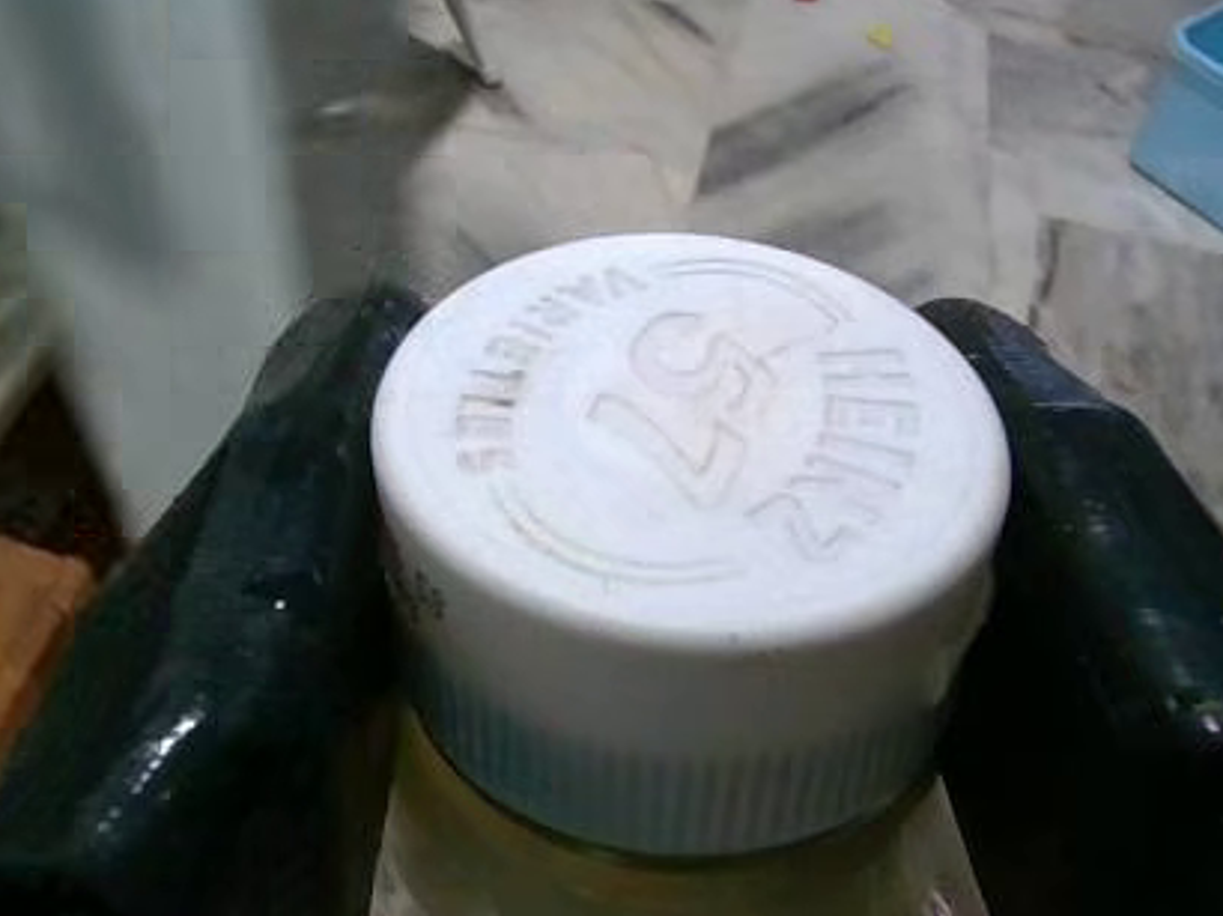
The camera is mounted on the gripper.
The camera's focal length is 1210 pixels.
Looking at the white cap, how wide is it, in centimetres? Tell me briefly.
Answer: roughly 3.2 cm
